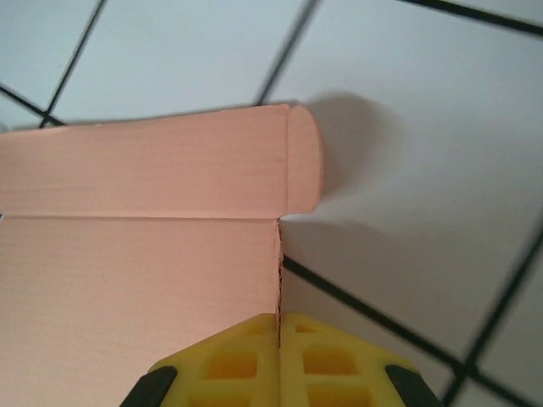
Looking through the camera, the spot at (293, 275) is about 116 mm away.
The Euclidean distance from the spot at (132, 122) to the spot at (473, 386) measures 153 mm.
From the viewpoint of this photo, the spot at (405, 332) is 103 mm away.
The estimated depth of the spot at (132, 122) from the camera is 142 mm.
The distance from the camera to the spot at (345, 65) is 118 mm.
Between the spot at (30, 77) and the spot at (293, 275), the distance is 166 mm.
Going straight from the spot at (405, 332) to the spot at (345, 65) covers 91 mm.
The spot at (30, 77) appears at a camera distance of 168 mm.
